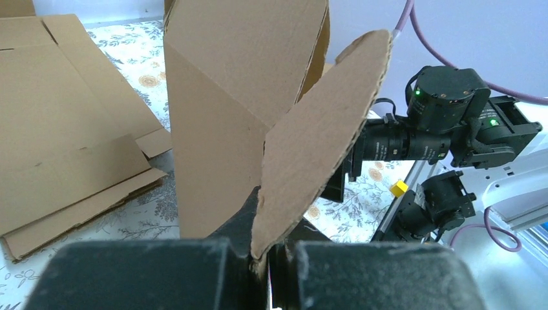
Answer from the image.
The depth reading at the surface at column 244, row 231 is 0.08 meters.
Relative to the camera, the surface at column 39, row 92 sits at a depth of 0.42 meters.
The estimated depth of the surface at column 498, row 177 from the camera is 0.44 meters.
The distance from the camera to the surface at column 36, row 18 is 0.49 meters.
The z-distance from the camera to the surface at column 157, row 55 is 0.60 meters.
